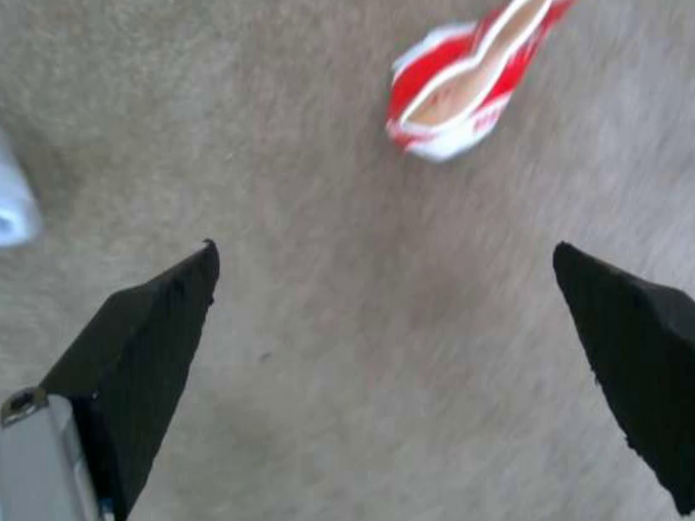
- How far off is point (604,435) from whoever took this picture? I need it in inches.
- It's 14.5 inches away.
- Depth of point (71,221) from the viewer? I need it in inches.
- About 12.8 inches.
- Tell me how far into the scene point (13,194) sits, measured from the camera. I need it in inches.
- Estimated at 10.6 inches.
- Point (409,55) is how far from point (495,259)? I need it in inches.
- That's roughly 6.1 inches.
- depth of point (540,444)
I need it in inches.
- Close to 14.2 inches.
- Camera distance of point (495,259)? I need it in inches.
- Roughly 14.2 inches.
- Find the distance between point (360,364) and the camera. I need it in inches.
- Estimated at 13.7 inches.
